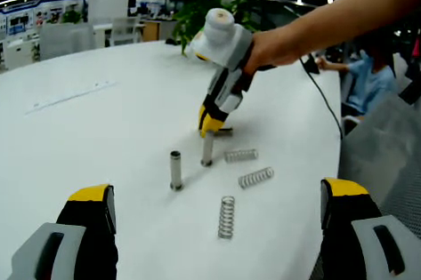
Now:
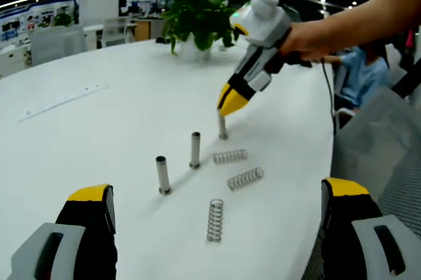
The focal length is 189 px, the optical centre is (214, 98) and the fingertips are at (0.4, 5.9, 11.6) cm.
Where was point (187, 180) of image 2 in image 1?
[198, 177]
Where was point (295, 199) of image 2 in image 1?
[304, 200]
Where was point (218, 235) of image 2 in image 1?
[229, 232]
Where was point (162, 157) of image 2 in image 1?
[177, 152]
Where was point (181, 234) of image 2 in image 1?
[191, 230]
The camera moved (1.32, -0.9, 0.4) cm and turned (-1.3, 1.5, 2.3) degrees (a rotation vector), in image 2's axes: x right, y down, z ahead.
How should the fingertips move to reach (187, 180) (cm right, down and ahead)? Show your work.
Match in image 1: (198, 177)
Lens distortion: small
Corrected for the turn = (198, 177) rotated by (1.3, -1.5, -2.3) degrees = (196, 173)
Parallax in x = 196 - 187 = 9 px, too small to triangulate
Depth by eye ≈ 24.0 cm
Right of the camera ≈ -3.7 cm
Down from the camera ≈ 11.2 cm
From the fingertips = (right, down, depth) - fingertips = (-3.7, 11.2, 24.0) - (0.4, 5.9, 11.6) = (-4.1, 5.3, 12.4) cm
Between the fingers? no
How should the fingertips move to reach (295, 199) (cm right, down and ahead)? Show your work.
Match in image 1: (304, 200)
Lens distortion: too large to triangulate
Depth by eye ≈ 21.7 cm
Right of the camera ≈ 11.3 cm
Down from the camera ≈ 13.9 cm
From the fingertips = (right, down, depth) - fingertips = (11.3, 13.9, 21.7) - (0.4, 5.9, 11.6) = (10.9, 8.0, 10.1) cm
Between the fingers? no
